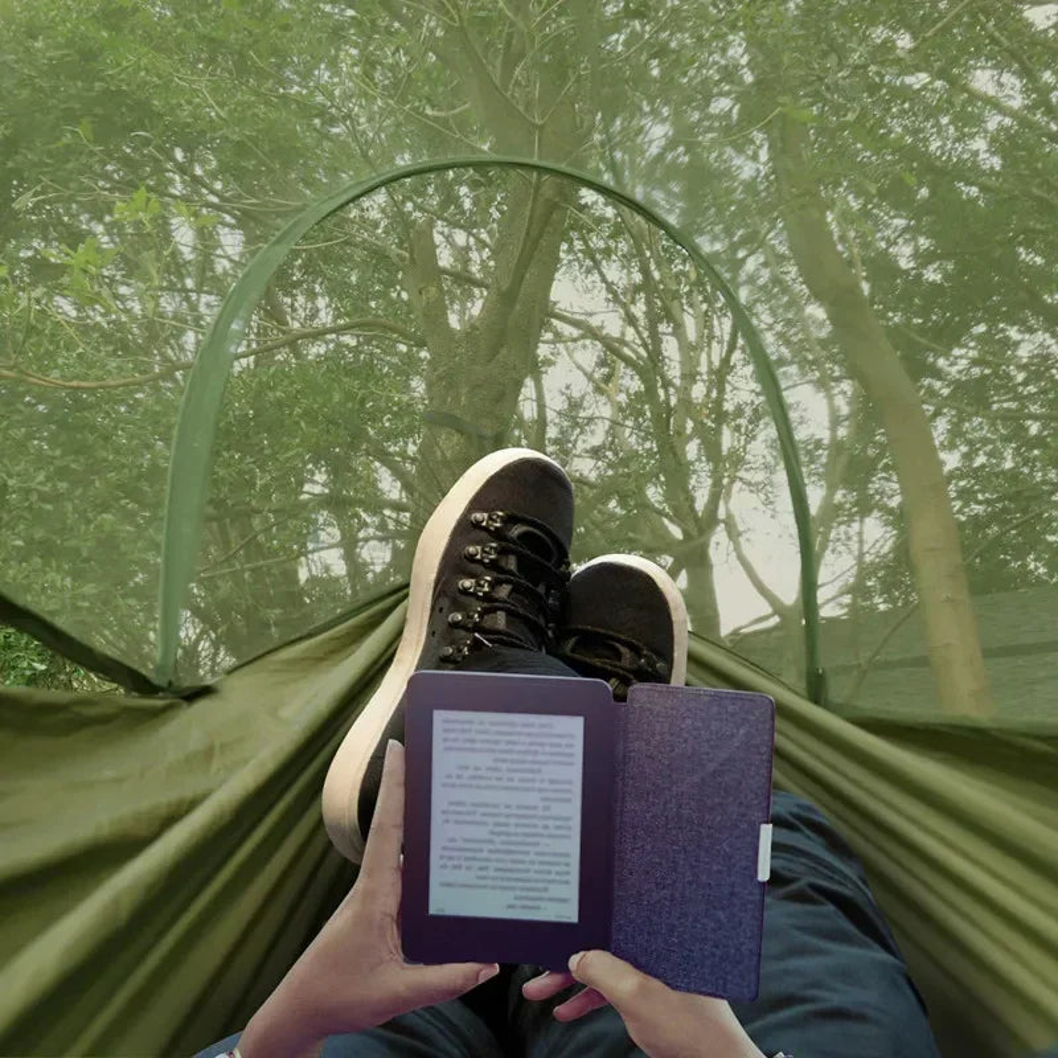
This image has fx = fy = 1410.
The estimated width of the purple e-reader case at (x=623, y=807) is twenty centimetres.
The width of the hiking boot at (x=462, y=607) is eleven centimetres.
The boot sole at (x=406, y=659) and the hiking boot at (x=462, y=607) are six centimetres apart.
The actual length of the textured fabric cover at (x=692, y=835) is close to sixteen centimetres.
